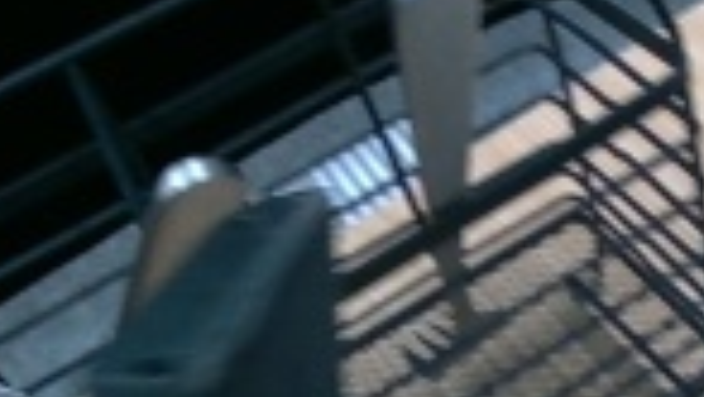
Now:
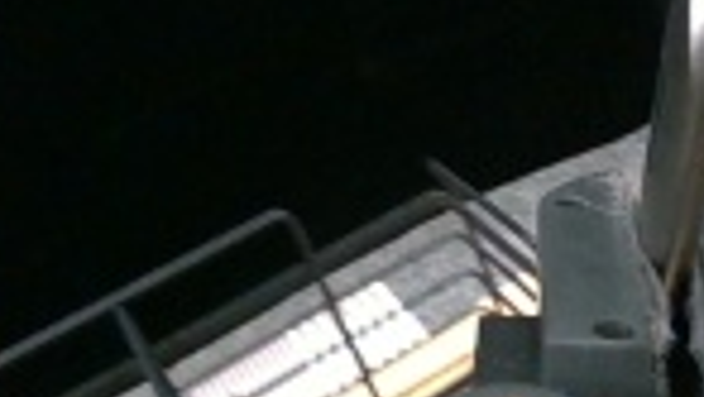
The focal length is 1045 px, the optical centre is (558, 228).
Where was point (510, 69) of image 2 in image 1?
out of view
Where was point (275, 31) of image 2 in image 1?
out of view
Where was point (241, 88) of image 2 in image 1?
out of view
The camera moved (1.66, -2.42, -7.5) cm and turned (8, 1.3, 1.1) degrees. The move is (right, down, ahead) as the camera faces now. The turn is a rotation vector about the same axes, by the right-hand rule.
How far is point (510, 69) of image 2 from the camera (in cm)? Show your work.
In image 1: out of view, so can't triangulate
Depth by eye ≈ 128.4 cm
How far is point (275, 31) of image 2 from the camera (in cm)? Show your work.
In image 1: out of view, so can't triangulate
Depth by eye ≈ 108.4 cm
